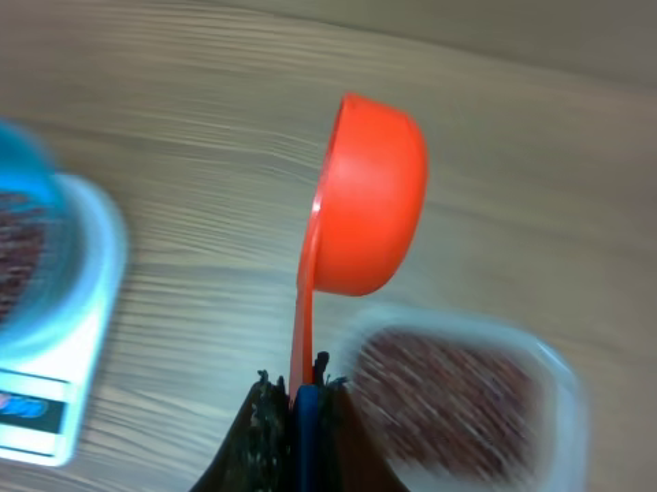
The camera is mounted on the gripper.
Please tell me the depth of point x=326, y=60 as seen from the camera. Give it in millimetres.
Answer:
427 mm
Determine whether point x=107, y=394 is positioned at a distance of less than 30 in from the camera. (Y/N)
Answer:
Y
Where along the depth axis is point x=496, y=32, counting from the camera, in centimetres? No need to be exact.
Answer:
44 cm
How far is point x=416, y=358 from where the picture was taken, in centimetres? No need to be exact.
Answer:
33 cm
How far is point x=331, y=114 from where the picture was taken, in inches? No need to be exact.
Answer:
16 in
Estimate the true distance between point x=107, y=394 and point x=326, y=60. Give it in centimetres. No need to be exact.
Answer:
35 cm
